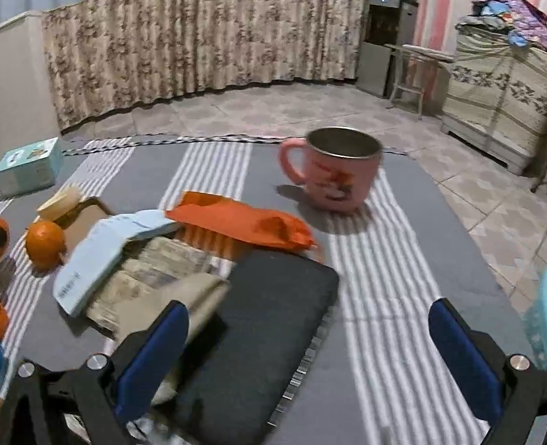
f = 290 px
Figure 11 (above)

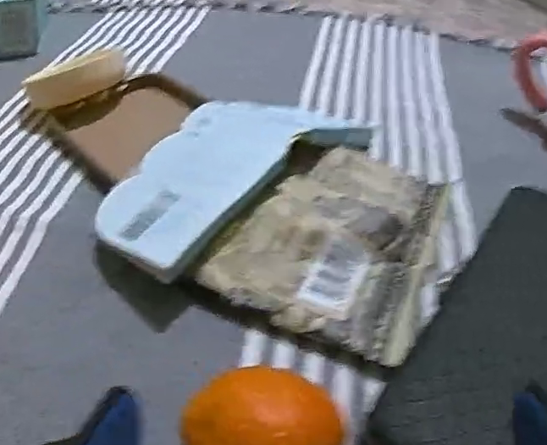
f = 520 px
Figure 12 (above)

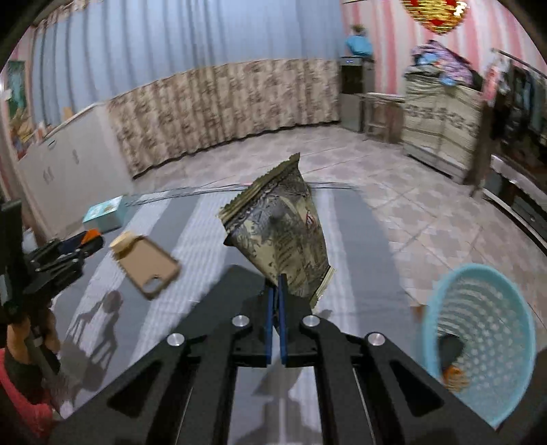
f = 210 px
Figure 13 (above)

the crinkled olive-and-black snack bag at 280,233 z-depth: 0.4 ft
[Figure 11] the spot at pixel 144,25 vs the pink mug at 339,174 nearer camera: the pink mug at 339,174
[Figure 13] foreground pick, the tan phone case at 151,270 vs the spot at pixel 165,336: the spot at pixel 165,336
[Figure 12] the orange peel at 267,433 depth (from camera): 0.4 ft
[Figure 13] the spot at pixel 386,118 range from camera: 6.7 ft
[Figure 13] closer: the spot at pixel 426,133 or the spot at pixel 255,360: the spot at pixel 255,360
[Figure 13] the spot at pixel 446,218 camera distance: 3.3 ft
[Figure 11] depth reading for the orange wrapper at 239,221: 0.9 ft
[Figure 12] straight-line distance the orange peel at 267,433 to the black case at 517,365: 0.3 ft
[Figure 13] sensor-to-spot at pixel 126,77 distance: 4.3 ft
